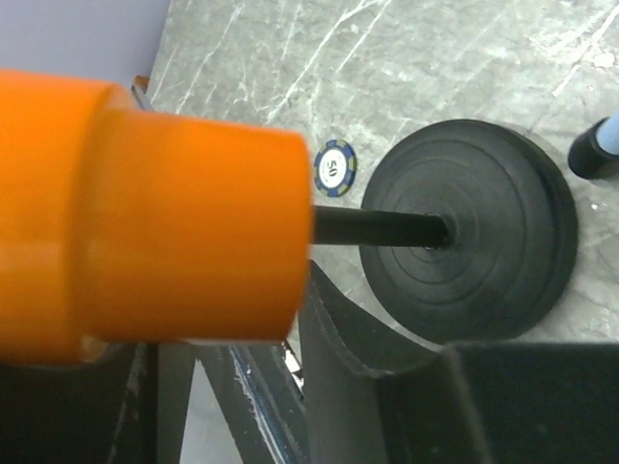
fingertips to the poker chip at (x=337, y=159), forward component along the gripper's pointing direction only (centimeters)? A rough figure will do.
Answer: 15cm or so.
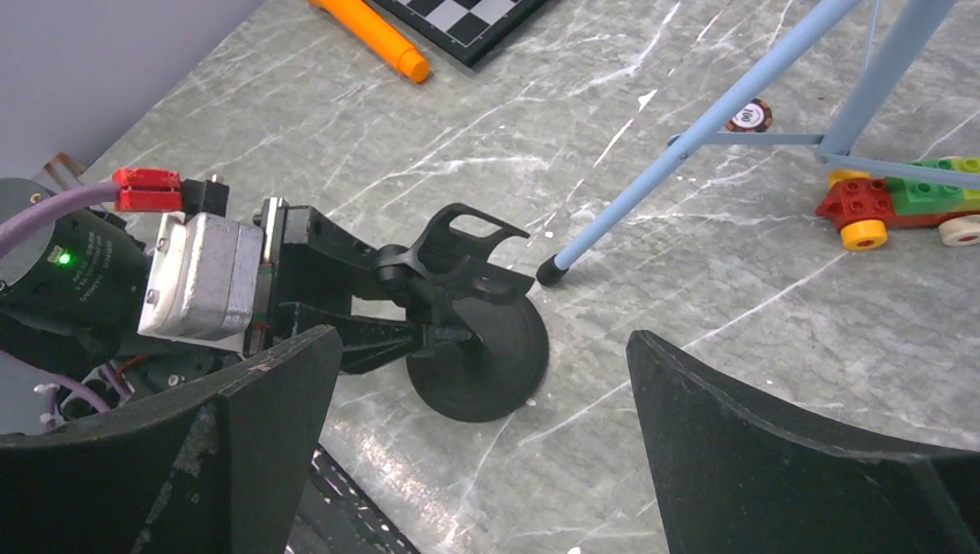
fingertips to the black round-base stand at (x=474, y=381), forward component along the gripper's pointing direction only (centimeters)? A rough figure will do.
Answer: 10cm or so.
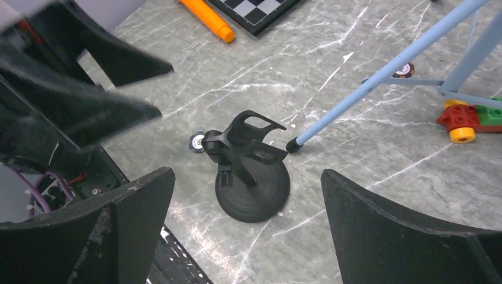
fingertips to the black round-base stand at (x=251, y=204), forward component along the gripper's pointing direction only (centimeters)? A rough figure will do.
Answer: 9cm or so.
